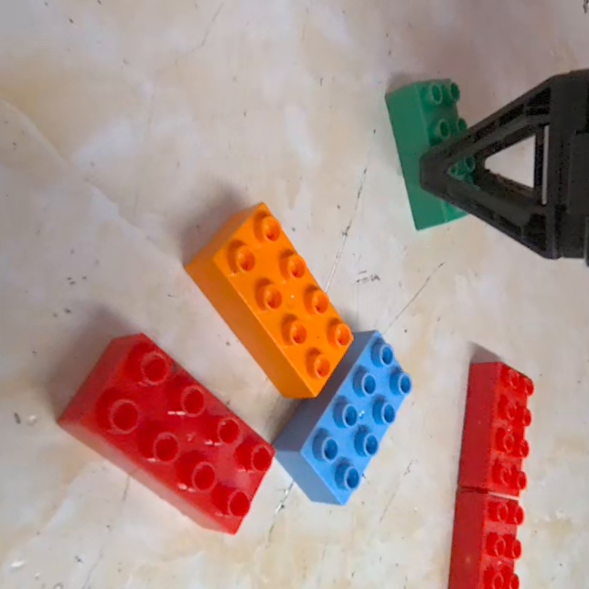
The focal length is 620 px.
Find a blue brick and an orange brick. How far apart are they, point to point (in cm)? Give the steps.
Blue brick: pixel (331, 438), depth ≈ 23.1 cm
Orange brick: pixel (251, 273), depth ≈ 21.5 cm
Difference across the image ≈ 6.2 cm
Depth difference = 23.1 - 21.5 = 1.6 cm
Total distance = √(difference across the image² + depth difference²) = √(6.2² + 1.6²) = 6.4 cm
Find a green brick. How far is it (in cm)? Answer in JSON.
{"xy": [423, 106], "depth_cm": 29.2}
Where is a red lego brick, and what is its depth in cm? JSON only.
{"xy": [142, 411], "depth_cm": 18.4}
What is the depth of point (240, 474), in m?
0.208
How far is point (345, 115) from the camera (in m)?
0.280
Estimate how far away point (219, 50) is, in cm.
23.4
